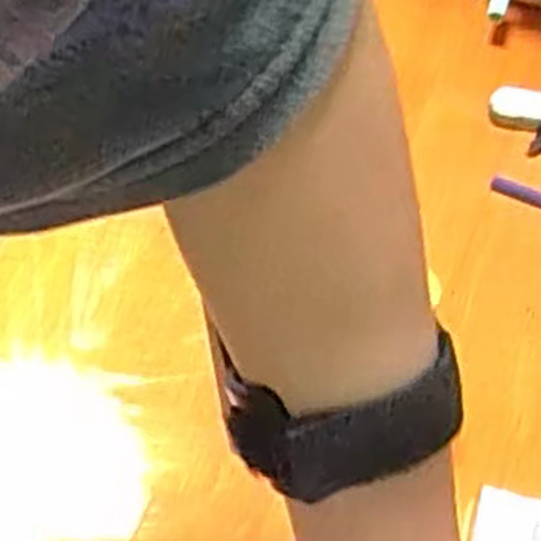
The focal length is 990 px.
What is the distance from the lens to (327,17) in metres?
0.216

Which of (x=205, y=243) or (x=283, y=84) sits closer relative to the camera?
(x=283, y=84)

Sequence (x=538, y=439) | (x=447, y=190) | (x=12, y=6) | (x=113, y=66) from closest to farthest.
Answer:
(x=12, y=6), (x=113, y=66), (x=538, y=439), (x=447, y=190)

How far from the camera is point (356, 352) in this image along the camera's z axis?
0.820 feet

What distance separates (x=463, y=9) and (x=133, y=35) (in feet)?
1.610

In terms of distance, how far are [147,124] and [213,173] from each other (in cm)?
1.8

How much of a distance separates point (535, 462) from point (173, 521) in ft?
0.611

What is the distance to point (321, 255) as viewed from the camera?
0.781 ft

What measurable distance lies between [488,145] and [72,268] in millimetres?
257

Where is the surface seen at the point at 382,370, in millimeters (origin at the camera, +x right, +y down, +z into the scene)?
(28, 26, 251)

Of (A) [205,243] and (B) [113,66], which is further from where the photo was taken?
(A) [205,243]

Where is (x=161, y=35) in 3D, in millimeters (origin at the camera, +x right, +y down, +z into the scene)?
(-22, -46, 205)

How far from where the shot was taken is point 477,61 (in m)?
0.644

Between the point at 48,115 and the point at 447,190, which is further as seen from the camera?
the point at 447,190

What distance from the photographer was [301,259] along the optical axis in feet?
0.788

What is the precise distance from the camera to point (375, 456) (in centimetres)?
26.1

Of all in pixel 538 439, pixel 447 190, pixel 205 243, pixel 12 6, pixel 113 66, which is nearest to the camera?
pixel 12 6

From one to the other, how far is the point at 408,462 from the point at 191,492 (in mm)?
242

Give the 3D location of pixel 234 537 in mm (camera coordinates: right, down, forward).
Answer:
(-17, 129, 469)

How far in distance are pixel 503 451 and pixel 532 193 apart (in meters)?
0.166

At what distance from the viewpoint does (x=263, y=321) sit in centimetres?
25.3

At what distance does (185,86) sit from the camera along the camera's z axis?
21.1cm

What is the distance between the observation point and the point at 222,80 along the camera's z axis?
0.210 metres
